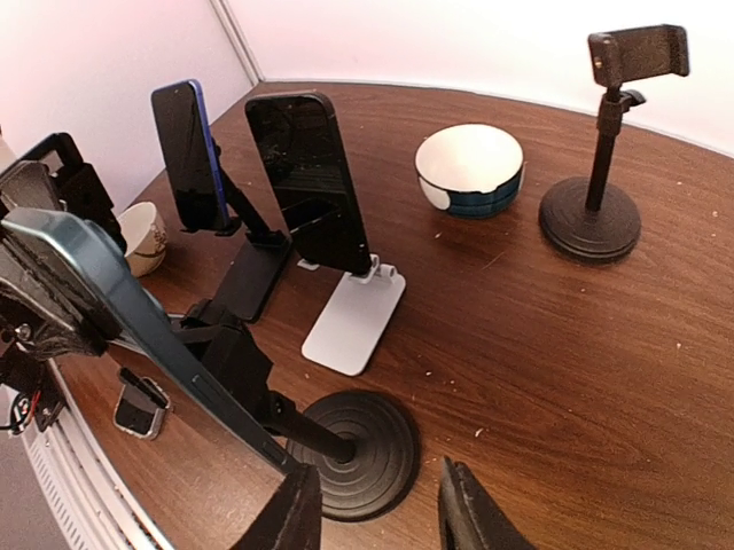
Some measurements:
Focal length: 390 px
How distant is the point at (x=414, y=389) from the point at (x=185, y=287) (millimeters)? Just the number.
325

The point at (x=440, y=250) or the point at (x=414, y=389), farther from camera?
point at (x=440, y=250)

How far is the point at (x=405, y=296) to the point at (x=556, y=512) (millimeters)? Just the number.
237

